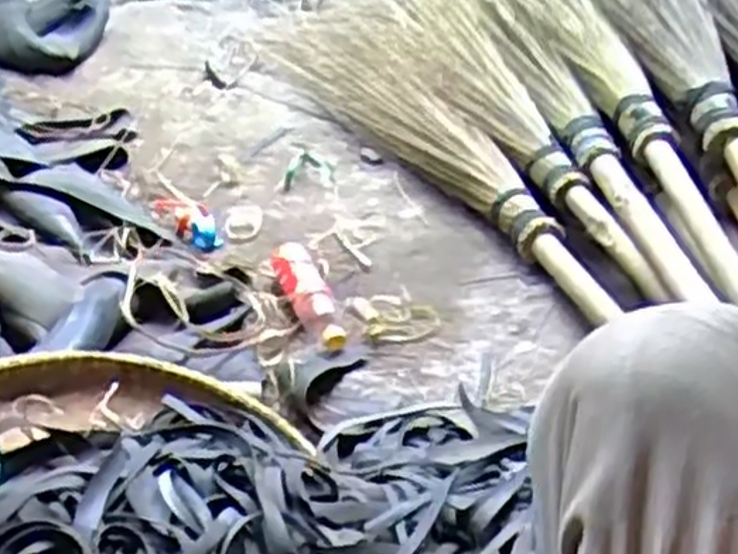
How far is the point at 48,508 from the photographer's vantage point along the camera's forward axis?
0.869 meters

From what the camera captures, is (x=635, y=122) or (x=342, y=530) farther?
(x=635, y=122)

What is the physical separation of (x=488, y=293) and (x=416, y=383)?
0.208 m

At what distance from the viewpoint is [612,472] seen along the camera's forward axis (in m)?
0.407

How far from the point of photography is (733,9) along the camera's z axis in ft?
4.935

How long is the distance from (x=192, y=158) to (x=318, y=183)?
205 mm

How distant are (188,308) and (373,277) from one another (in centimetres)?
27.2

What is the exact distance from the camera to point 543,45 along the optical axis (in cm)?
150.3

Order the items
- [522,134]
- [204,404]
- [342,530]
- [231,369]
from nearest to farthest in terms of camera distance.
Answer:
1. [342,530]
2. [204,404]
3. [231,369]
4. [522,134]

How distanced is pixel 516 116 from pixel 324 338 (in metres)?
0.466

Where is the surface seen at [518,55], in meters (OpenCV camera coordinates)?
(0.221, -0.329, 1.477)

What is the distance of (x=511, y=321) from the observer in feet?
4.164

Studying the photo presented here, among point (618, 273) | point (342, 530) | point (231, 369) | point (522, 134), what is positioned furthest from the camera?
point (522, 134)

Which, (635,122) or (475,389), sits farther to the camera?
(635,122)

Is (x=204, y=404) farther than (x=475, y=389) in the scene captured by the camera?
No

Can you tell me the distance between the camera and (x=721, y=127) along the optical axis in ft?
4.304

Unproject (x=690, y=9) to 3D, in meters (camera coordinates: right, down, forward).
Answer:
(0.481, -0.402, 1.511)

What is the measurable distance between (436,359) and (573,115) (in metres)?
0.449

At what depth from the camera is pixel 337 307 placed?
1257mm

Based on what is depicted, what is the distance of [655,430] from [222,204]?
1.098 metres

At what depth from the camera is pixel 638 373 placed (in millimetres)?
416

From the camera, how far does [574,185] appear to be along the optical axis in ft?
4.466

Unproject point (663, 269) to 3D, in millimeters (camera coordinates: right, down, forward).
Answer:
(370, -10, 1262)
